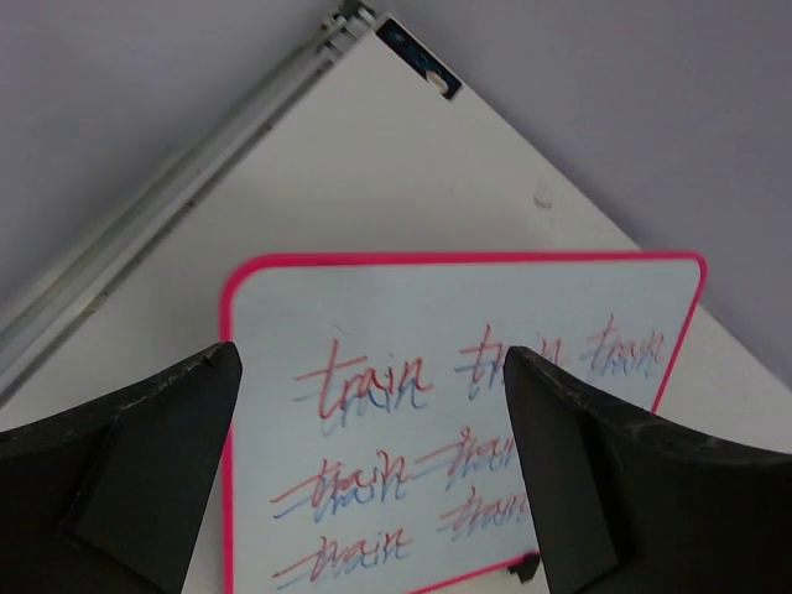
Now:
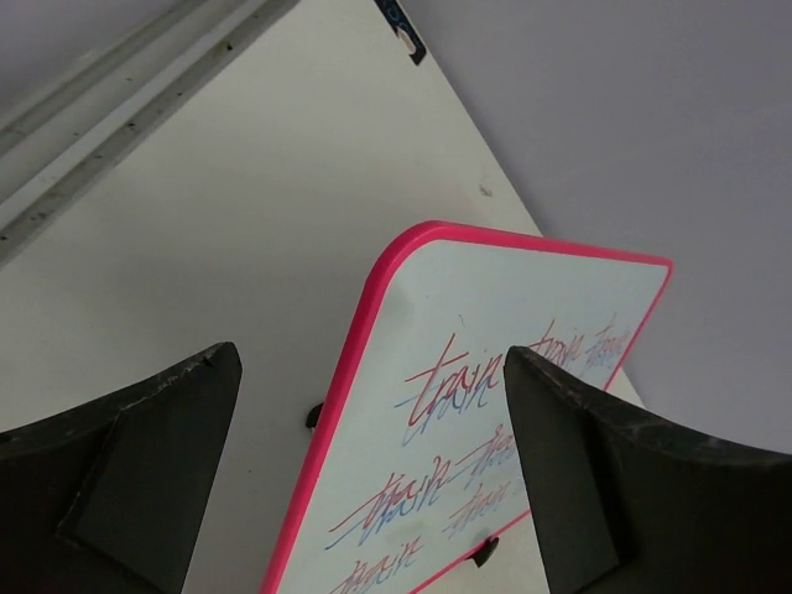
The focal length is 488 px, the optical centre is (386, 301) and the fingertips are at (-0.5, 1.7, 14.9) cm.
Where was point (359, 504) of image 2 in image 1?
[296, 483]
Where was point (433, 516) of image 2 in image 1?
[412, 511]
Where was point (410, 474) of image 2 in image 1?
[349, 463]
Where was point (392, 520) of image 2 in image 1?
[350, 505]
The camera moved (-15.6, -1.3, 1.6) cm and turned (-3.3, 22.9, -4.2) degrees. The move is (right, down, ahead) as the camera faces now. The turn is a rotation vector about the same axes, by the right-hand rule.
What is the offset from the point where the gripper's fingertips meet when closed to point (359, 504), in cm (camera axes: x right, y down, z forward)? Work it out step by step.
Same point in image 1: (296, 483)
Lens distortion: small
With the camera's turn undone = (296, 483) rotated by (3.3, -22.9, 4.2) degrees = (54, 465)
Parallax in x = 54 - 359 = -305 px
Pixels from centre = 54 - 386 = -332 px
Depth = (focal length * move right - pixels from centre * move ahead) / parallax = (488 * (-15.6) - (-332) * 1.6) / (-305) = (-7612.8 - (-531.2)) / (-305) = -7081.6 / (-305) = 23.2 cm
Right of the camera = (x - centre x) * depth / focal length = (359 - 386) * 23.2 / 488 = -1.3 cm
Down from the camera = (y - centre y) * depth / focal length = (504 - 301) * 23.2 / 488 = 9.7 cm
From the fingertips = (right, down, depth) - fingertips = (-1.3, 9.7, 23.2) - (-0.5, 1.7, 14.9) = (-0.8, 8.0, 8.3) cm
Between the fingers? no
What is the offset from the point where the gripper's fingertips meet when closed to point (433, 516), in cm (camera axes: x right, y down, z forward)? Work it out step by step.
Same point in image 1: (412, 511)
Lens distortion: small
With the camera's turn undone = (412, 511) rotated by (3.3, -22.9, 4.2) degrees = (196, 485)
Parallax in x = 196 - 433 = -237 px
Pixels from centre = 196 - 386 = -190 px
Depth = (focal length * move right - pixels from centre * move ahead) / parallax = (488 * (-15.6) - (-190) * 1.6) / (-237) = (-7612.8 - (-304)) / (-237) = -7308.8 / (-237) = 30.8 cm
Right of the camera = (x - centre x) * depth / focal length = (433 - 386) * 30.8 / 488 = 3.0 cm
Down from the camera = (y - centre y) * depth / focal length = (516 - 301) * 30.8 / 488 = 13.6 cm
From the fingertips = (right, down, depth) - fingertips = (3.0, 13.6, 30.8) - (-0.5, 1.7, 14.9) = (3.5, 11.9, 15.9) cm
Between the fingers? no
